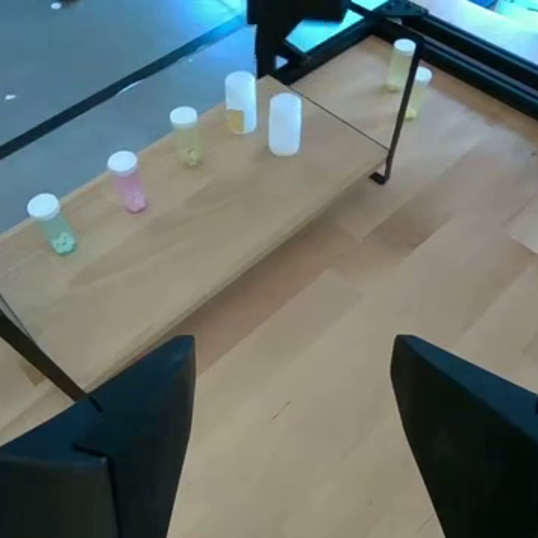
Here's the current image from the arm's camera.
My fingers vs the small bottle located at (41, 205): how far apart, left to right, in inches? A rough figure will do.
8 inches to the left

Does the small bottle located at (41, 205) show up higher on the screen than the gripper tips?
yes

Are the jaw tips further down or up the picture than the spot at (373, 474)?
up

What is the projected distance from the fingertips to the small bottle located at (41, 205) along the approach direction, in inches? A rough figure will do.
around 13 inches

